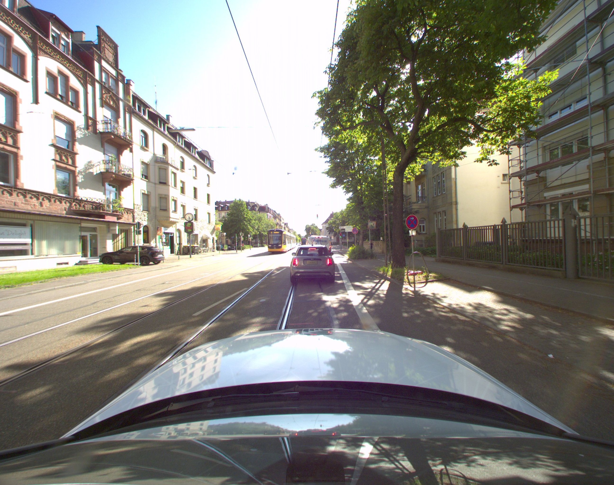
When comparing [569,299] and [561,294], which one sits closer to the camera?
[569,299]

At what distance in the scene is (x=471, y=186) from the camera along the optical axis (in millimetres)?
22369

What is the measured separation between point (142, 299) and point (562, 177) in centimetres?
2082

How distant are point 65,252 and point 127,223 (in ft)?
17.9

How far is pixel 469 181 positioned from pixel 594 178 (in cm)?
1140

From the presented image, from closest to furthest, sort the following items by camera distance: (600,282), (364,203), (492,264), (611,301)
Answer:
1. (611,301)
2. (600,282)
3. (492,264)
4. (364,203)

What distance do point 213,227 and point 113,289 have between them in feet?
122

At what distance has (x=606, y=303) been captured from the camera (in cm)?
483

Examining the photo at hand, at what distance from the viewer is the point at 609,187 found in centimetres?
1002

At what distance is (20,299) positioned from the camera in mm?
7372

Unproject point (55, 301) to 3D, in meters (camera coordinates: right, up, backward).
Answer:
(-7.68, -1.79, -6.89)

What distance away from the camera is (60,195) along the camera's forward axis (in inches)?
657

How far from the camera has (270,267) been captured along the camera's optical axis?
560 inches

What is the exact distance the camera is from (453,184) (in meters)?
22.4

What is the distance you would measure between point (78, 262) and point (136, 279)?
1165 cm

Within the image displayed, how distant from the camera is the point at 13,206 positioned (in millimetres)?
13772

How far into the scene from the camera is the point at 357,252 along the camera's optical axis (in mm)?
20131

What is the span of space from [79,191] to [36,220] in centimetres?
383

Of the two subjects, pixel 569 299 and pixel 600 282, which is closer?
pixel 569 299

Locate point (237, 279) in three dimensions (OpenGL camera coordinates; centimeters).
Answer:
(-313, -162, -973)

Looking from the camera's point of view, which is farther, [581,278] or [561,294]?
[581,278]

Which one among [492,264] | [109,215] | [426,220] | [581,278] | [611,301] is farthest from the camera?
[426,220]

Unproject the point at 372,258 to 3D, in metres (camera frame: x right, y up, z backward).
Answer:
(5.10, -1.47, -19.29)
